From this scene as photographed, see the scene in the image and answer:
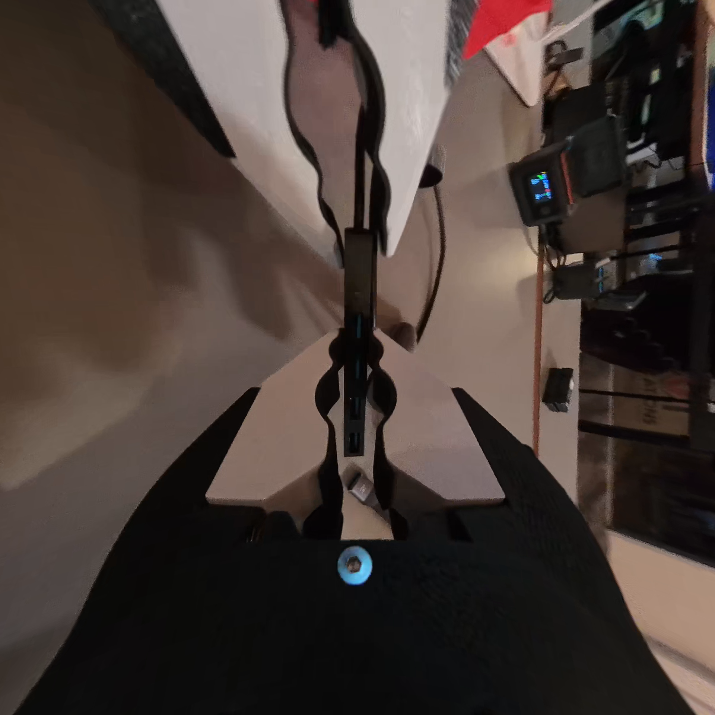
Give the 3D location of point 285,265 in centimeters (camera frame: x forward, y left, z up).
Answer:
(19.3, 4.6, 5.9)

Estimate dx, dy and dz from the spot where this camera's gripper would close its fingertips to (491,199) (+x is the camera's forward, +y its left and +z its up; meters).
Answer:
(0.185, -0.151, 0.165)

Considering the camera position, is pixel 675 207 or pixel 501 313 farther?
pixel 675 207

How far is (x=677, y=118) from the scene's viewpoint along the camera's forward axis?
1.19 m

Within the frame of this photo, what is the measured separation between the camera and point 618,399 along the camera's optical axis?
3102mm

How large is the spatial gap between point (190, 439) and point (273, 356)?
65 mm

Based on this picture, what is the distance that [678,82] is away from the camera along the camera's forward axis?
1226 millimetres

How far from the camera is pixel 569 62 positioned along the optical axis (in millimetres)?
421

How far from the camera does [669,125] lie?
1.20 metres

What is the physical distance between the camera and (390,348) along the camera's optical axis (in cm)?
11.5

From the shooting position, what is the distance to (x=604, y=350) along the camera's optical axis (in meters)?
1.63

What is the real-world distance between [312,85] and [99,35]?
0.11 metres

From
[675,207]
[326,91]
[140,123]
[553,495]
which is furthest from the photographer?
[675,207]

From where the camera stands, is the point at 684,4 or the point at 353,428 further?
the point at 684,4

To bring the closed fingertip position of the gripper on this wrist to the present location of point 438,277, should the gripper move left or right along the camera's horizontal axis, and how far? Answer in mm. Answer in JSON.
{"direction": "right", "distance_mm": 77}

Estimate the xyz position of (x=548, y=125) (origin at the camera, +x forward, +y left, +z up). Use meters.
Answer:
(0.485, -0.308, 0.375)

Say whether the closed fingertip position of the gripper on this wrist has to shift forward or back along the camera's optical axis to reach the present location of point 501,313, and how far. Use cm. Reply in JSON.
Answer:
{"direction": "forward", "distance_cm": 20.6}

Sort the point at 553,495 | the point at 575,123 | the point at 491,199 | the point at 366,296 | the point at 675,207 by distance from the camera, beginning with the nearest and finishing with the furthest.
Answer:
the point at 553,495 < the point at 366,296 < the point at 491,199 < the point at 575,123 < the point at 675,207

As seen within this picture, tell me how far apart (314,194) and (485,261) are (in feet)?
0.94

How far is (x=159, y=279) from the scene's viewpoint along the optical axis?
15.3 centimetres

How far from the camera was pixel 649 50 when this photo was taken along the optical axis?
1538mm

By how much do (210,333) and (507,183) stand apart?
0.38 meters

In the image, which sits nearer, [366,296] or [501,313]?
[366,296]

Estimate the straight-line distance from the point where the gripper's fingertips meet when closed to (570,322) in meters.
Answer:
0.49

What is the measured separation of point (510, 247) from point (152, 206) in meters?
0.37

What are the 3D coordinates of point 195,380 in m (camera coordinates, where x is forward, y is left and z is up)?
(0.164, 0.089, -0.013)

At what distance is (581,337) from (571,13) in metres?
1.86
